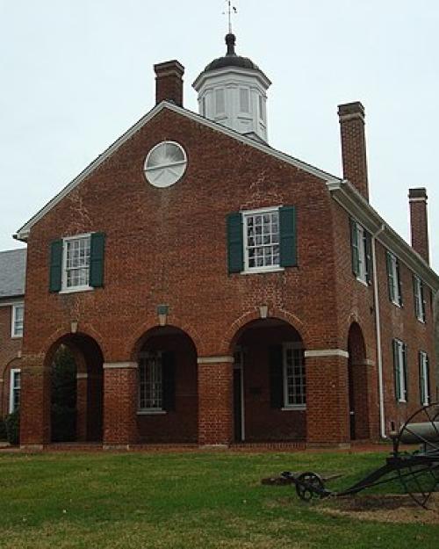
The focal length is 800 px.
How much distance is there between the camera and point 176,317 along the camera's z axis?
66.6 ft

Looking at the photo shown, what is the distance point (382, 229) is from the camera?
23.0 meters

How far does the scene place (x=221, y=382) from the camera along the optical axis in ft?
63.8

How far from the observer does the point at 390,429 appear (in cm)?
2212

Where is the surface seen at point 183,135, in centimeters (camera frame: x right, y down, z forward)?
(-95, -369, 2125)

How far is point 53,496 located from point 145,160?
12490 mm

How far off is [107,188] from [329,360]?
8.02 meters

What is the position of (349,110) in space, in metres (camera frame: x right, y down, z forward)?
(3.75, -4.73, 23.00)

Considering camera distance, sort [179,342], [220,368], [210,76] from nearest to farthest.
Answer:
1. [220,368]
2. [179,342]
3. [210,76]

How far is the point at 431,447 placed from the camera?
9.14 meters

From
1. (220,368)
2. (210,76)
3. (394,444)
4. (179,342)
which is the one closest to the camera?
(394,444)

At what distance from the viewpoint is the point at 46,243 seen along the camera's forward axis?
22.8 meters

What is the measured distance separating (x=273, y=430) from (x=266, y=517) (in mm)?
13407

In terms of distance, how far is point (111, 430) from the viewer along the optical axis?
20766 mm

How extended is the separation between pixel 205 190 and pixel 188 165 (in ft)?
3.03

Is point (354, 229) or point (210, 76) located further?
point (210, 76)

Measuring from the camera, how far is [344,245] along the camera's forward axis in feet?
65.0

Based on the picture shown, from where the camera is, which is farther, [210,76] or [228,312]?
[210,76]

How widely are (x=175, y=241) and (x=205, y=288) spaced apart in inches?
63.0

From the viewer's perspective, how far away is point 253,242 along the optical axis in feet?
64.6

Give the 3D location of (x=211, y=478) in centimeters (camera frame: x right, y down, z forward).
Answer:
(-13, 311, 1220)

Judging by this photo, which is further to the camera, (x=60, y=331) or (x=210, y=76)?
(x=210, y=76)

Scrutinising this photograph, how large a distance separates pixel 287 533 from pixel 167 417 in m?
15.8
